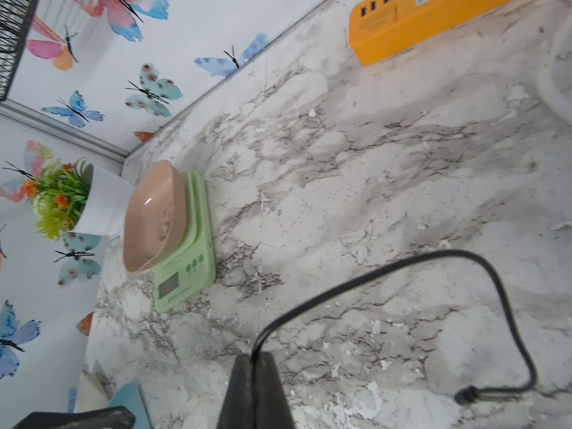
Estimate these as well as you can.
**Question:** Give the depth of pixel column 386, row 88 relative to the camera. Measure in centimeters. Leave out the unit.
**Answer:** 29.4

**Question:** Work out how far pixel column 401, row 45 is from the camera's viewpoint. Measure in centimeters. Leave out the unit.
**Answer:** 28.7

**Question:** how far away is pixel column 471, row 376 from the camera in this shot
Measure in centimeters. Leave out the unit.
**Answer:** 20.3

**Question:** What's the camera depth reading for pixel column 5, row 285, in centimeters? Leave out the unit.
**Answer:** 52.4

